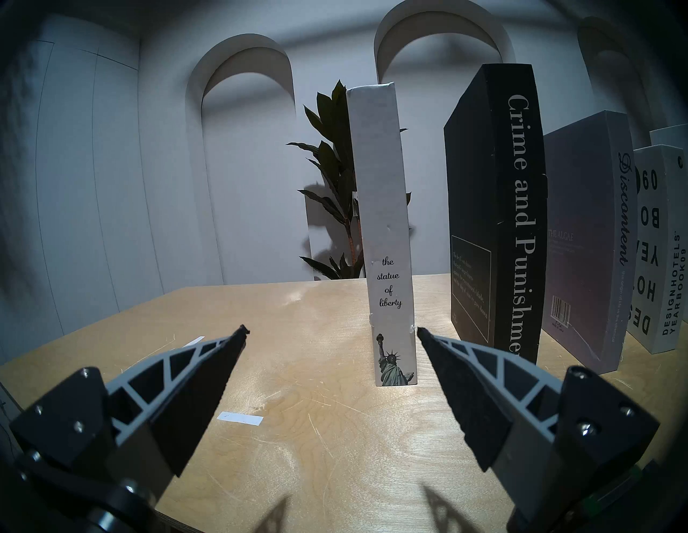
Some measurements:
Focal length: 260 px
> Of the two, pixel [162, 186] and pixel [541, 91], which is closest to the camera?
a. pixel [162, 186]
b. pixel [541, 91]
b
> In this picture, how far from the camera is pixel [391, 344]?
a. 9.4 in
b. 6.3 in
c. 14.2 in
a
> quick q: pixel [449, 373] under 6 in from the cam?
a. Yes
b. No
a
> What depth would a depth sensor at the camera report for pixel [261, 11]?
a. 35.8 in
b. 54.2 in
b
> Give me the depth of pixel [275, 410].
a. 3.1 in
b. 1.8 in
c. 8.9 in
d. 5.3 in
c
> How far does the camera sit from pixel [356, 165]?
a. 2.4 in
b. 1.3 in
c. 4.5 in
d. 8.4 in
d
